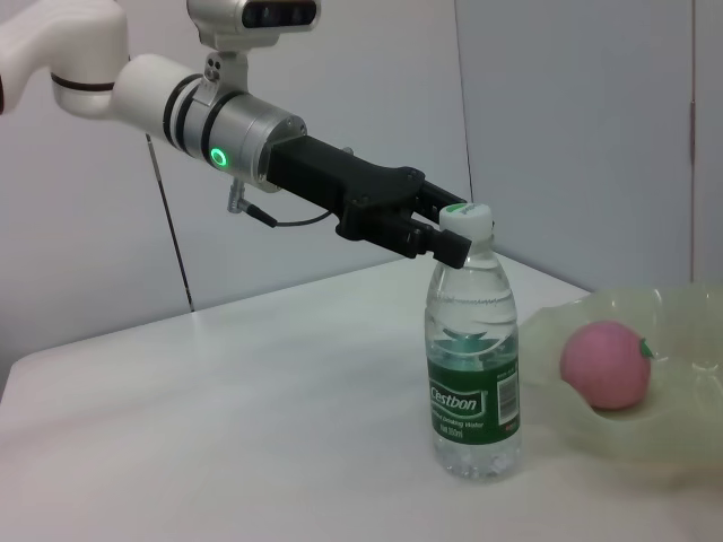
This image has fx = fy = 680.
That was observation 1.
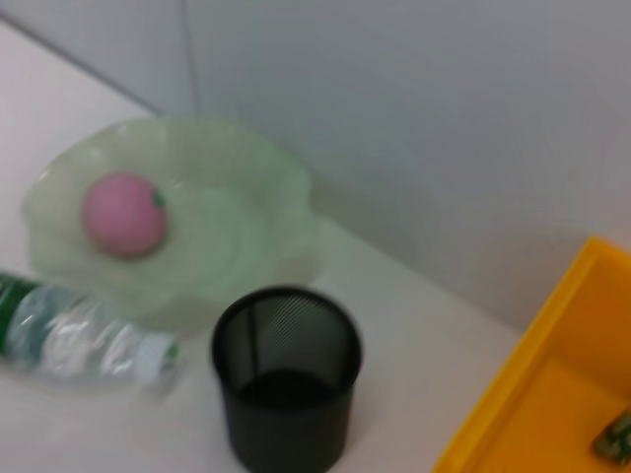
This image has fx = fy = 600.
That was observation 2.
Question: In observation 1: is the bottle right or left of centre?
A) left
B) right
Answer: B

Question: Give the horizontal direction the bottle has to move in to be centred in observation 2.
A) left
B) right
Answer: B

